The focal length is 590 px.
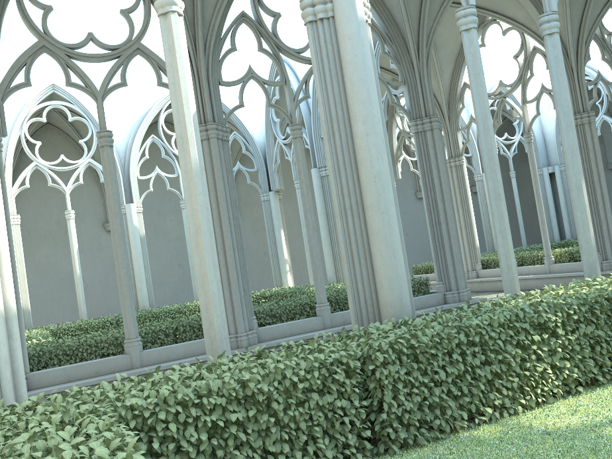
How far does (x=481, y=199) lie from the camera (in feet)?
76.7

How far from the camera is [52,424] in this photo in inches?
122

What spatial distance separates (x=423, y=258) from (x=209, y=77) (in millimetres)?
18850

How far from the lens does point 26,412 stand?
3676 mm

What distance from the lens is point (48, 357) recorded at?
8822mm

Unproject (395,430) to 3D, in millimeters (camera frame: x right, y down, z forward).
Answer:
(652, 1474, 4281)

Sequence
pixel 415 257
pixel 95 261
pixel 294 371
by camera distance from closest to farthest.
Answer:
pixel 294 371 → pixel 95 261 → pixel 415 257

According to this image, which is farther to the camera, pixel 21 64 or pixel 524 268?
pixel 524 268

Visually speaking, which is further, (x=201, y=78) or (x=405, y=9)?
(x=405, y=9)

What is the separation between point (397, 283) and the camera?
5.34 metres

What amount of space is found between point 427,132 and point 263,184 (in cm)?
858

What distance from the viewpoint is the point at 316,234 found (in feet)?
34.7

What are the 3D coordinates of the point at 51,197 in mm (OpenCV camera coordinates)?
(-8890, -1109, 20521)

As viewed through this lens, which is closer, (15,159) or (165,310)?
(165,310)

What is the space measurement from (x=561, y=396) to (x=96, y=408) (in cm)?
386

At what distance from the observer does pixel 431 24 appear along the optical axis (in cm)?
1187

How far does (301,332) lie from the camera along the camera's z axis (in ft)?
33.3

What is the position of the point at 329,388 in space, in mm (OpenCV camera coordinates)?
(166, 1120, 4124)

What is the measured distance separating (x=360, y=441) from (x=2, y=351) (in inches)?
102

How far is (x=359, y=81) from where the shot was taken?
17.9 feet

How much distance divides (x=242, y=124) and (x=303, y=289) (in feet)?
22.0

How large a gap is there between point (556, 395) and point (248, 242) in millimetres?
19020

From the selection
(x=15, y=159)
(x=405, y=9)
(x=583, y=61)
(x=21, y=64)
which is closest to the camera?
(x=21, y=64)
